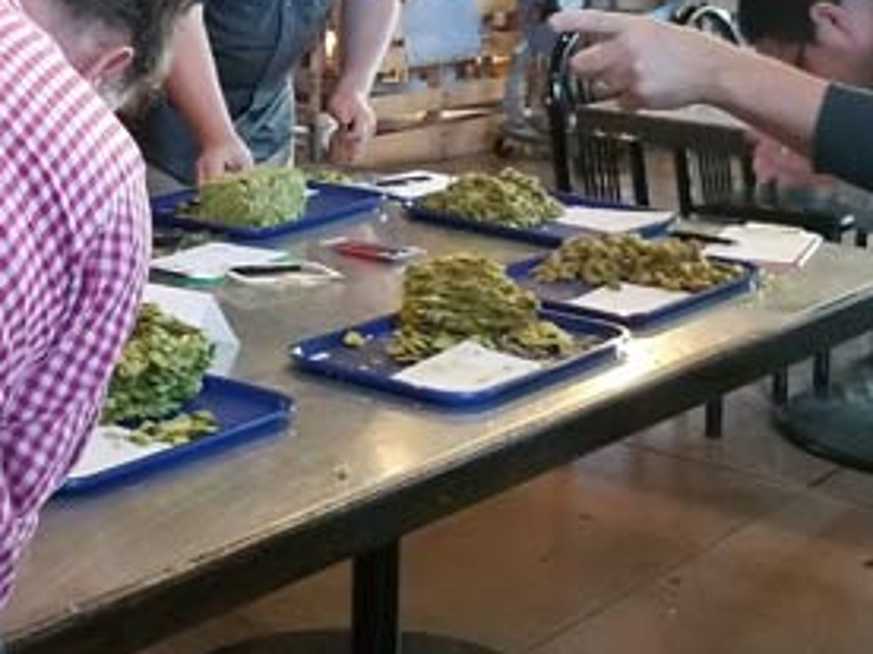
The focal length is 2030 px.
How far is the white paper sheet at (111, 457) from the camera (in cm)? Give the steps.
Endpoints: (63, 484), (167, 444)
Actual size ≈ 12.6 cm
Apparent size = √((167 - 63)² + (484 - 444)²) = 111 px
Distance from the camera = focal length · actual size / apparent size = 2030 · 12.6 / 111 = 230.4 cm
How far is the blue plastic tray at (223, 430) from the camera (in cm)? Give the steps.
Endpoints: (62, 484), (292, 408)
Actual size ≈ 28.9 cm
Apparent size = √((292 - 62)² + (484 - 408)²) = 242 px
Distance from the camera = focal length · actual size / apparent size = 2030 · 28.9 / 242 = 242.4 cm
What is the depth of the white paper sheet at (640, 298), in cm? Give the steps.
Endpoints: (576, 307), (690, 292)
Actual size ≈ 16.8 cm
Apparent size = √((690 - 576)² + (307 - 292)²) = 115 px
Distance from the camera = focal length · actual size / apparent size = 2030 · 16.8 / 115 = 296.6 cm
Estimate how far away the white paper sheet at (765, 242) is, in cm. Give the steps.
Endpoints: (716, 230), (823, 246)
Actual size ≈ 17.6 cm
Apparent size = √((823 - 716)² + (246 - 230)²) = 108 px
Distance from the camera = focal length · actual size / apparent size = 2030 · 17.6 / 108 = 330.8 cm
